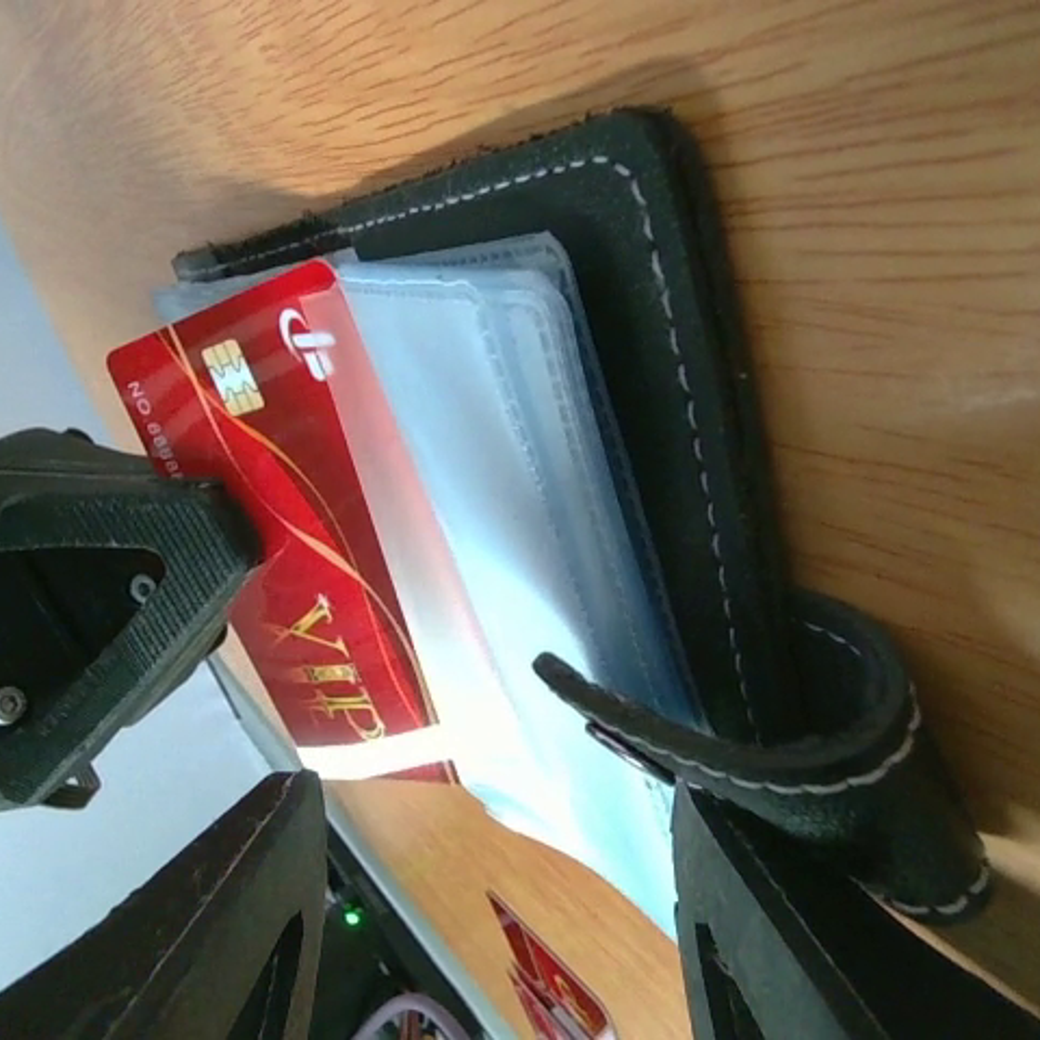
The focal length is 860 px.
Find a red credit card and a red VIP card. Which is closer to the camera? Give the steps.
Red credit card: at (224, 388), depth ≈ 12.7 cm
Red VIP card: at (560, 1006), depth ≈ 22.8 cm
Depths: 12.7 < 22.8
Closer to the camera: red credit card
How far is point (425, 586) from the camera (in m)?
0.124
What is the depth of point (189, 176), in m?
0.157
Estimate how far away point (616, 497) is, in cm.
7.7
